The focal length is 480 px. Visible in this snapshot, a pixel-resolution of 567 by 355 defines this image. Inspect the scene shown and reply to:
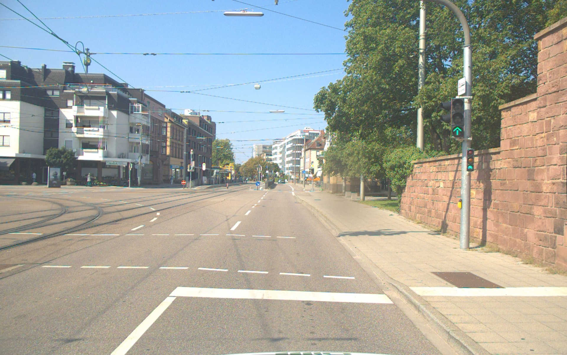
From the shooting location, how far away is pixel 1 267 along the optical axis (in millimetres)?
8061

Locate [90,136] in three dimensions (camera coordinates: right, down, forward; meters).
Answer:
(-26.77, -4.88, 64.49)

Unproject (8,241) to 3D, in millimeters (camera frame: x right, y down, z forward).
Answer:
(-6612, 1495, 11265)

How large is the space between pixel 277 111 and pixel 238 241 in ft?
142

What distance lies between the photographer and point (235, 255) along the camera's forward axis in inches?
375

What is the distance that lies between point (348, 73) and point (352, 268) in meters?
14.0

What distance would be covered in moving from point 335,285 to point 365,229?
24.2 ft

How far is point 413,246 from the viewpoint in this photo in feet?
36.3

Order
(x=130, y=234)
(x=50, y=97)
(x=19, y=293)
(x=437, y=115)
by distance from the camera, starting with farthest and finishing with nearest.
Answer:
(x=50, y=97) → (x=437, y=115) → (x=130, y=234) → (x=19, y=293)

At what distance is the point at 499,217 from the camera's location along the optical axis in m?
10.4

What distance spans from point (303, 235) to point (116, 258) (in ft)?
18.3

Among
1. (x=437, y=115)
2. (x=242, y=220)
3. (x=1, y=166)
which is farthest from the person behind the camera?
(x=1, y=166)

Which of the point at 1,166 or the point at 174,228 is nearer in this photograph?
the point at 174,228

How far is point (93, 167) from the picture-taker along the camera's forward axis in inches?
2692

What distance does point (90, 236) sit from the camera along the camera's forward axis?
12.4 meters

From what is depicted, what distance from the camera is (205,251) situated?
32.3ft

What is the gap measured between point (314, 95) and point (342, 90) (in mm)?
2229

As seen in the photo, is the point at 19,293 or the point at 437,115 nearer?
the point at 19,293

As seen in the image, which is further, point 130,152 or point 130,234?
point 130,152

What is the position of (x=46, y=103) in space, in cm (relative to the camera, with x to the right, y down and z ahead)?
(-3360, -933, 6630)

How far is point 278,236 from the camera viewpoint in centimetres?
1267

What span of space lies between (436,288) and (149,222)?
12365mm

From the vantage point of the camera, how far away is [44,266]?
8.21 meters
